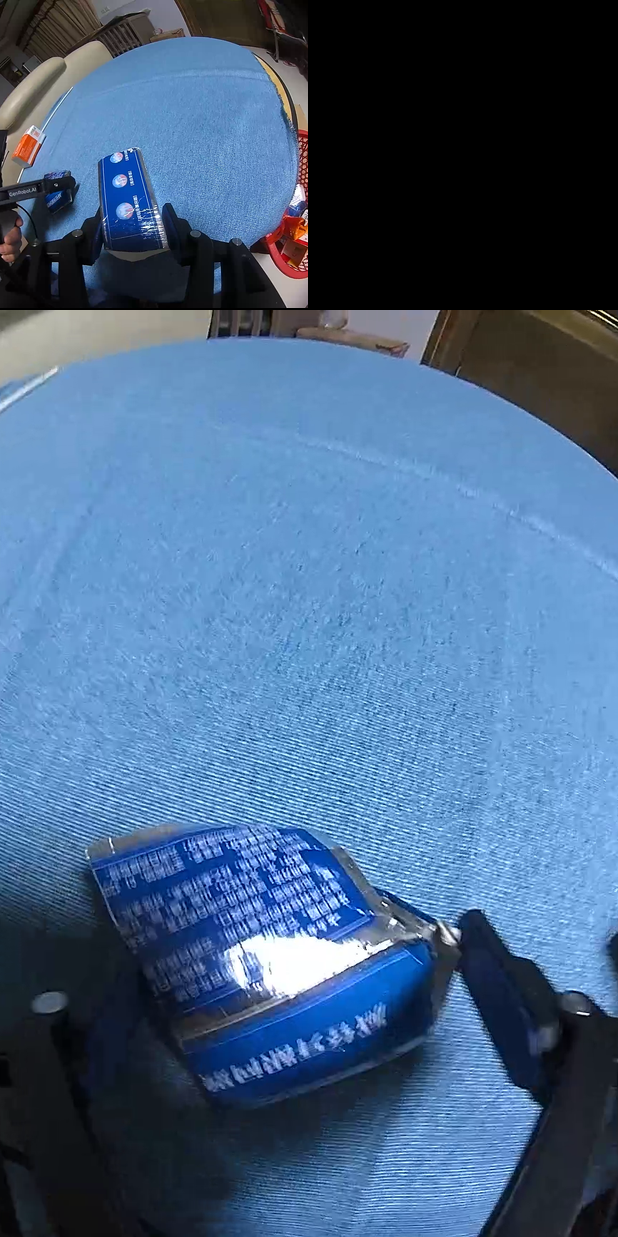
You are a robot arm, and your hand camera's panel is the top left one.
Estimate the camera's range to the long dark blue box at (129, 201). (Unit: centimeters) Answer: Its depth is about 10.1 centimeters.
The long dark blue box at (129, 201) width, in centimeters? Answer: 4.1 centimeters or so.
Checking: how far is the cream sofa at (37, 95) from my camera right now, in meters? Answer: Close to 0.529 meters.
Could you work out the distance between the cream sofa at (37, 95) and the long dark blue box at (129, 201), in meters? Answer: They're about 0.734 meters apart.
